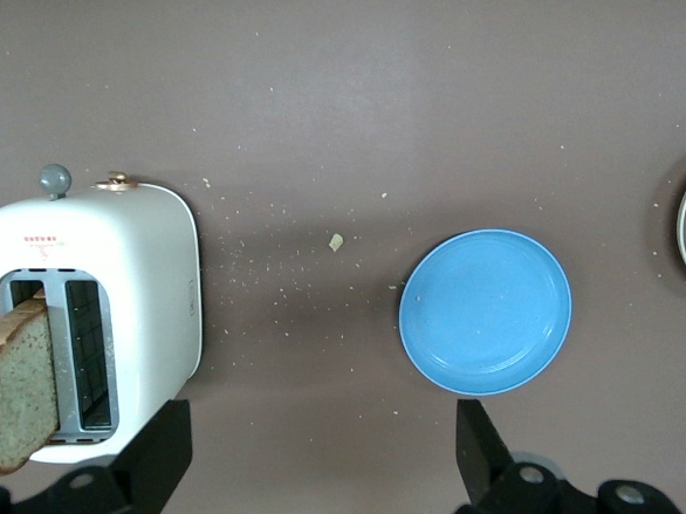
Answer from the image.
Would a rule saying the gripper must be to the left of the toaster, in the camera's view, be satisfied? no
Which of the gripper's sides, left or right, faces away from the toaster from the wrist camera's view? right
